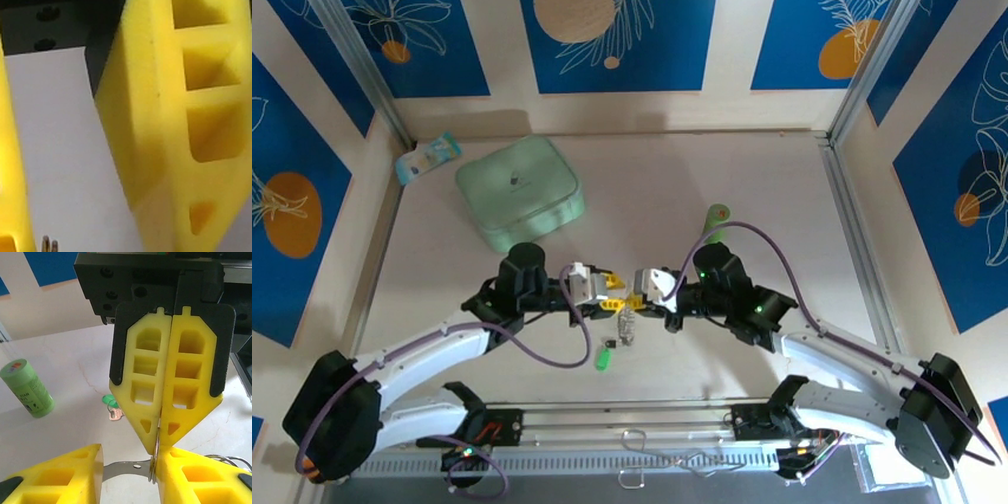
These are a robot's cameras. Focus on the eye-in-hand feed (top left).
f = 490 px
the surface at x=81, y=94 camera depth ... 41 cm
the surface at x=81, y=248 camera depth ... 31 cm
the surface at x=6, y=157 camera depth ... 8 cm
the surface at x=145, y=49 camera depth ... 10 cm
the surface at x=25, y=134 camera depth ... 36 cm
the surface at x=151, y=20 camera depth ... 9 cm
